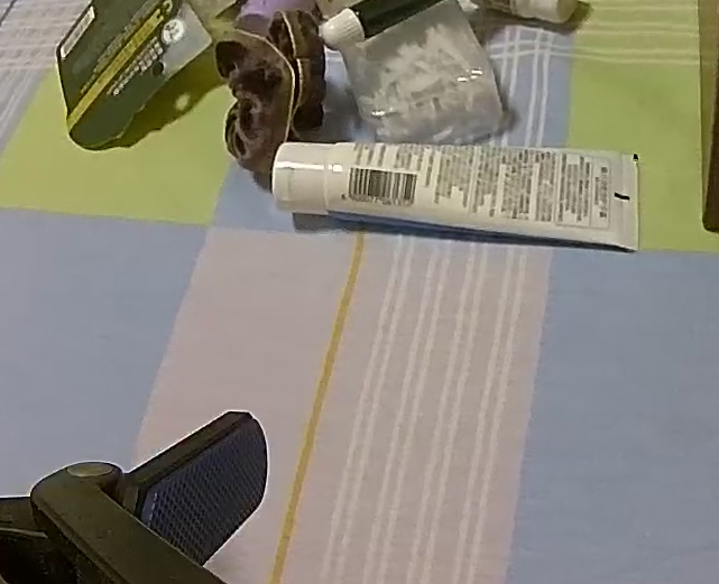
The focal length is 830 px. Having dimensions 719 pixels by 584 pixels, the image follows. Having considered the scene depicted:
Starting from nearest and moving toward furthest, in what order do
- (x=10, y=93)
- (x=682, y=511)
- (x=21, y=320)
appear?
(x=682, y=511), (x=21, y=320), (x=10, y=93)

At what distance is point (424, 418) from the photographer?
284mm

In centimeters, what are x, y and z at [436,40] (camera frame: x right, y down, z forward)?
(3.1, -10.4, 33.7)

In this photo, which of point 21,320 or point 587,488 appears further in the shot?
point 21,320

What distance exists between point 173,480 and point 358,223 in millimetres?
236

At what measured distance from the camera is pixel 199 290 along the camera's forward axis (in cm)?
33.6

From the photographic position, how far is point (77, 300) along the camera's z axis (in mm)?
352

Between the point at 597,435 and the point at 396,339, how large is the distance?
8.0cm

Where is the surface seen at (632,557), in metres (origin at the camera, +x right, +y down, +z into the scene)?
(0.081, 0.084, 0.242)

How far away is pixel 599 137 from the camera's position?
322 millimetres

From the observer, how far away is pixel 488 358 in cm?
28.9

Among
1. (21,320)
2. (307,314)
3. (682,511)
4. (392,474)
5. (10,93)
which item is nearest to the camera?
(682,511)

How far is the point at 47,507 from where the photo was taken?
0.085m

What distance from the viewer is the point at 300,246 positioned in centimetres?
33.4

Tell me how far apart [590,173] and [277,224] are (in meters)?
0.127

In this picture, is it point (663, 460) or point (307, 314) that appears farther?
point (307, 314)

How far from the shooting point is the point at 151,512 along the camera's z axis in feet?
0.314

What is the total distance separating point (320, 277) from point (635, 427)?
132mm

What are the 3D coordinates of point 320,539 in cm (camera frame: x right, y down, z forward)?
(-1.5, 8.3, 27.3)

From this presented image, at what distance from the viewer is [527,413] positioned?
0.903ft

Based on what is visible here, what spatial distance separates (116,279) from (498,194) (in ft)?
0.546

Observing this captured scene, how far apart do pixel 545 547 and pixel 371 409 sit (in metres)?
0.077

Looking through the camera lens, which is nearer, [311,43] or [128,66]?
[311,43]
